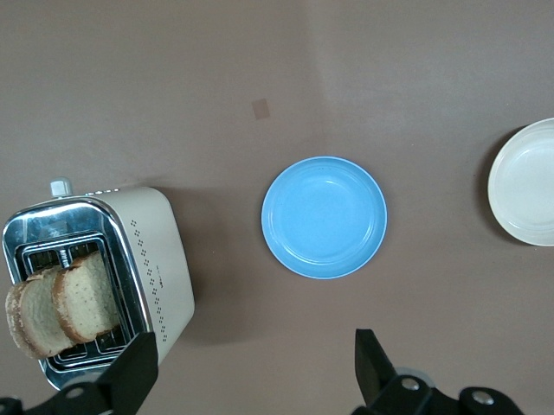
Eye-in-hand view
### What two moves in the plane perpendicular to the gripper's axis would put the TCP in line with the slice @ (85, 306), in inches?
8.5 in to the left, 2.6 in down

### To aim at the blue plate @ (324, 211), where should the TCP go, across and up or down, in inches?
3.2 in to the right, 1.1 in up

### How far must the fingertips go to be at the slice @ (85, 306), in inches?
12.2 in

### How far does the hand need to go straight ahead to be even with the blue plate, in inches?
15.3 in

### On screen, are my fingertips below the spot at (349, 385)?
no

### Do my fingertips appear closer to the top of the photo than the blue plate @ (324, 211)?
no

